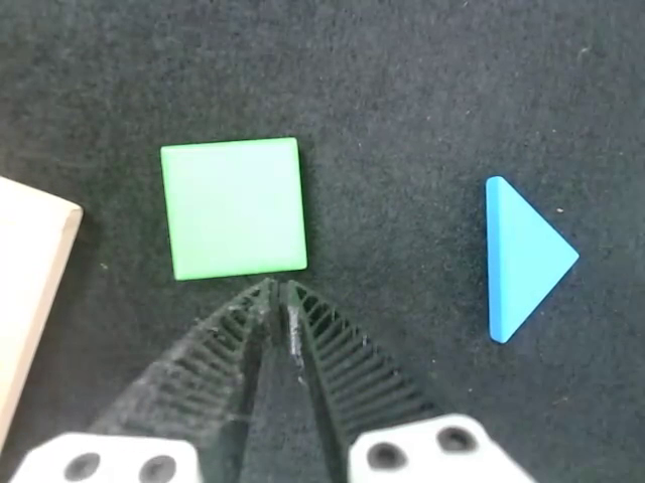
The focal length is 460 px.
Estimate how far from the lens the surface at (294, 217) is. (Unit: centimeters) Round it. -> 12
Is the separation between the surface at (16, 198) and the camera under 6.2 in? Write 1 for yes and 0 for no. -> 1
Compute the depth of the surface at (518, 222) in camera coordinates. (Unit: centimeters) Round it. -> 13
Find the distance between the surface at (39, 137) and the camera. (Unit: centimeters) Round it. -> 13
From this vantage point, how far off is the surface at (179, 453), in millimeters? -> 73
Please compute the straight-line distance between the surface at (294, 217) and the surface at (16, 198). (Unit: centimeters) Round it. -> 7
